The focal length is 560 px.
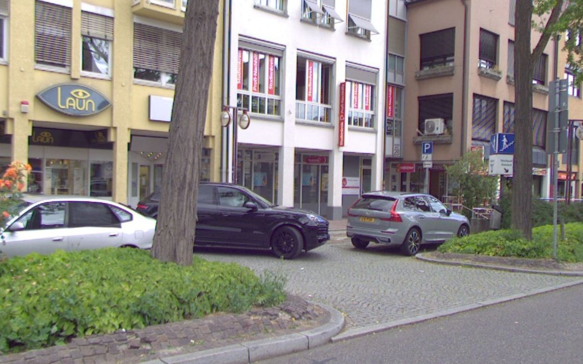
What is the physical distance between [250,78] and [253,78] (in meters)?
0.20

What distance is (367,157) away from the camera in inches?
1281

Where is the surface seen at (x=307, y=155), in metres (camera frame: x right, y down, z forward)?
(0.75, -1.20, 27.20)

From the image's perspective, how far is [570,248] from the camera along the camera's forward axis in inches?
525

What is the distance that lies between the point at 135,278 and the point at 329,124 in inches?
792

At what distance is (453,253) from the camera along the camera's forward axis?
1347 centimetres

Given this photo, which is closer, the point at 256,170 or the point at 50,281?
the point at 50,281

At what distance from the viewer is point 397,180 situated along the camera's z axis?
33.4m

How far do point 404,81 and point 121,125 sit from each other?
17589 mm

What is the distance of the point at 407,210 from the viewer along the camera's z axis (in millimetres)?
15145

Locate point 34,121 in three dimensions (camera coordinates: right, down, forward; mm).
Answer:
(-8054, -1835, 17204)

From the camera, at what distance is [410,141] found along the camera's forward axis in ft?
102

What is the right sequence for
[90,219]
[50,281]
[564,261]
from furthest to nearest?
[564,261]
[90,219]
[50,281]

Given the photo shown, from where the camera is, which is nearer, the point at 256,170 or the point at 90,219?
the point at 90,219

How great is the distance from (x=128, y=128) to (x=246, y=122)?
395cm

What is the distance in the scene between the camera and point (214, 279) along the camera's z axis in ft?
21.0

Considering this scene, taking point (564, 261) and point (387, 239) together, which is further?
point (387, 239)

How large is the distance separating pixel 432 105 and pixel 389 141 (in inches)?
115

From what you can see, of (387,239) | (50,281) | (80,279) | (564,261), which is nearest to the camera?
(50,281)

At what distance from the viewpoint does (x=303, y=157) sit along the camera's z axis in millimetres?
27885

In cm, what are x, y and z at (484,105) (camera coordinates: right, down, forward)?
(1065, -403, 3177)

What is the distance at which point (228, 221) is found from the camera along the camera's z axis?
13158 mm

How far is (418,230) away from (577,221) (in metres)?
5.97
